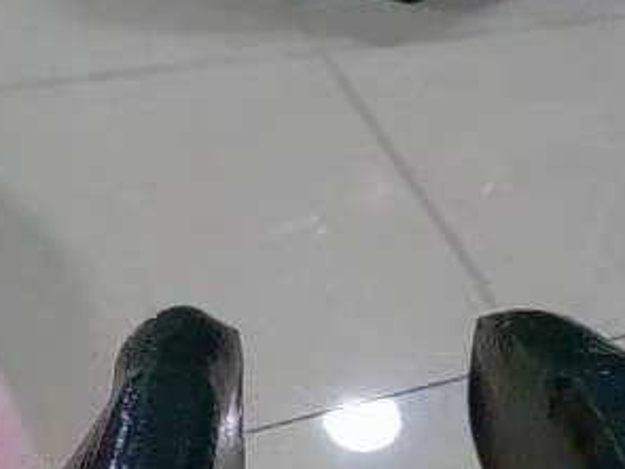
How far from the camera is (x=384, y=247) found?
89.9cm

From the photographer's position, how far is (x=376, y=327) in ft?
2.70

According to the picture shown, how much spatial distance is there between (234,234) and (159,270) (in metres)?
0.09

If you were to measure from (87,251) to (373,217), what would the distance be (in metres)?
0.30

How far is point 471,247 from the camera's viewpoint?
2.992ft

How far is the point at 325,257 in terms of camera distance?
34.67 inches

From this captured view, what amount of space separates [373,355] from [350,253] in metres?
0.13

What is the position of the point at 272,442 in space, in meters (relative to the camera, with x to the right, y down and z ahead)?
(-0.034, 0.176, 0.723)

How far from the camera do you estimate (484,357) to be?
4.10 inches

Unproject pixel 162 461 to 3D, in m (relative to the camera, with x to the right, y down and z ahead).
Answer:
(-0.011, 0.017, 0.064)

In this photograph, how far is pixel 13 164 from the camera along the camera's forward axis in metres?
0.93

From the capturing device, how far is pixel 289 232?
0.90 meters

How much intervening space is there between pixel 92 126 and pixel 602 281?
581 mm

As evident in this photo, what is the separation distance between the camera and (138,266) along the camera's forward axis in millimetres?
844

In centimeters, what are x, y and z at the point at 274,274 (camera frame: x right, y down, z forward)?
(-3.8, 4.1, 85.7)

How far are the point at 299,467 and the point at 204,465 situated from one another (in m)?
0.66

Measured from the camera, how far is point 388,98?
1.09m
